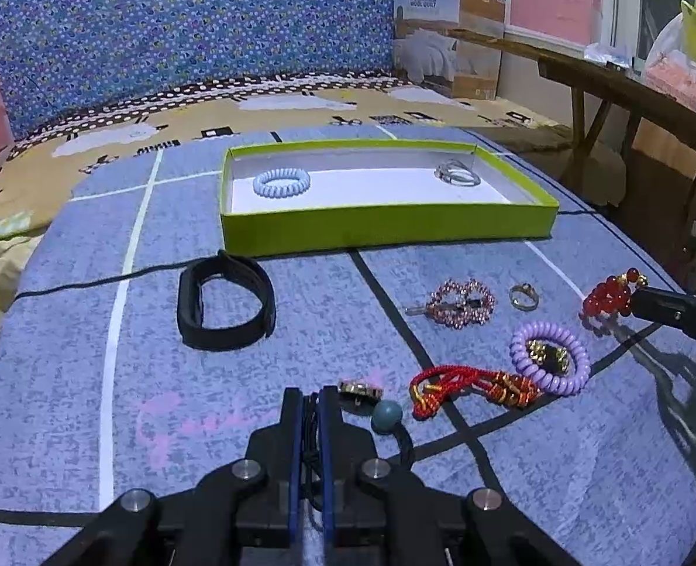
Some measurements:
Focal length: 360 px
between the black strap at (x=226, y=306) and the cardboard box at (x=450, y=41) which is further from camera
The cardboard box.
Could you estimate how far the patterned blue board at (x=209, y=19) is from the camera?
102.7 cm.
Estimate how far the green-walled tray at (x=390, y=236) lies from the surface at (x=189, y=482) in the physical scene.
19.5 cm.
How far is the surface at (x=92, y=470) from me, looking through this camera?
10.9 cm.
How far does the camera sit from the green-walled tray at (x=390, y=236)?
24.9 cm.
